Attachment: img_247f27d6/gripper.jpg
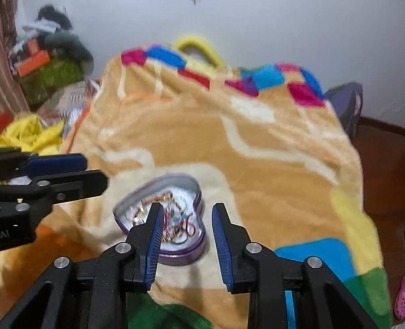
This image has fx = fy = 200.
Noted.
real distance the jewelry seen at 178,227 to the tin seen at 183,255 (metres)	0.04
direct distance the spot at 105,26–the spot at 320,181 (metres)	1.71
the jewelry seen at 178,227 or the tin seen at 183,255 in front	tin
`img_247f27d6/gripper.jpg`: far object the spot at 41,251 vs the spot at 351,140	spot at 351,140
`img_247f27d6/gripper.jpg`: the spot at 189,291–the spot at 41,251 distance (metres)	0.17
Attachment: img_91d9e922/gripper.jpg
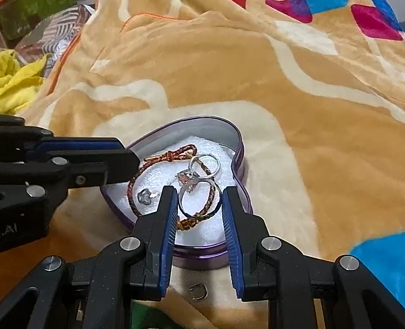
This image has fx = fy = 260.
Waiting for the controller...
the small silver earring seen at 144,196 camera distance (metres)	0.16
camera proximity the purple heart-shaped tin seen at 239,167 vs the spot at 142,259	spot at 142,259
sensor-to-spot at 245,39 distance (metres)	0.25
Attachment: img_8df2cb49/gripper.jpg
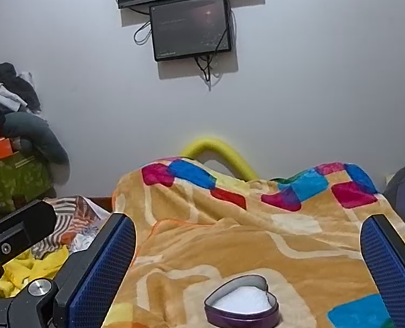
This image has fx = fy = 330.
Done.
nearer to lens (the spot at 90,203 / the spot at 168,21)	spot at 90,203
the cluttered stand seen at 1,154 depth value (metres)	1.57
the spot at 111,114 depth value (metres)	1.83
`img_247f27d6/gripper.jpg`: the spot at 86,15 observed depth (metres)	1.11
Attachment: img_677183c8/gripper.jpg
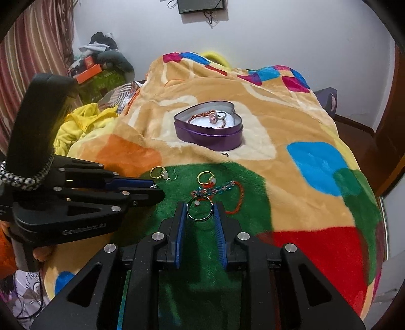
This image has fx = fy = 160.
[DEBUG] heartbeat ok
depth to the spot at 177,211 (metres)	0.11
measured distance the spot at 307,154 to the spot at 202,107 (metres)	0.18
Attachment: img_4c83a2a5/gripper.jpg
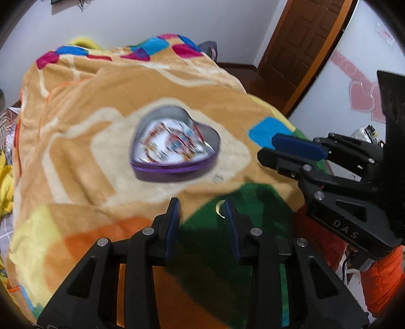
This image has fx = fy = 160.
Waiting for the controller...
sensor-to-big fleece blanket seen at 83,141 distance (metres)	0.16
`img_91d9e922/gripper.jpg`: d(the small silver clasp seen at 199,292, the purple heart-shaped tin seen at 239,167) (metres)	0.08
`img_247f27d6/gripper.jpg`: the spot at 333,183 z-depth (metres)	0.27
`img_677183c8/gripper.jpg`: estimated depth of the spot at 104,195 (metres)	0.11
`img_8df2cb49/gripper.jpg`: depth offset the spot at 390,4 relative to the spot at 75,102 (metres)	-0.51
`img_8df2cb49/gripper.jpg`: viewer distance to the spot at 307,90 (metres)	1.58
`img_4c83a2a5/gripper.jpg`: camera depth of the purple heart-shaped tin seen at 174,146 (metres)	0.17
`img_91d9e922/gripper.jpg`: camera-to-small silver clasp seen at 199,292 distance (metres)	0.13
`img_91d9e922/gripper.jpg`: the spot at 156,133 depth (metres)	0.18
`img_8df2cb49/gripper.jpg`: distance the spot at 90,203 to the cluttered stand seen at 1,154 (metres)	0.73
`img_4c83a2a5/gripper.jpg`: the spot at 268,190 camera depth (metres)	0.17
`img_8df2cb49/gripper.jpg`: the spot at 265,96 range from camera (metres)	1.63
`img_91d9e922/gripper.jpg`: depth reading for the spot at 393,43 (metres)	0.38
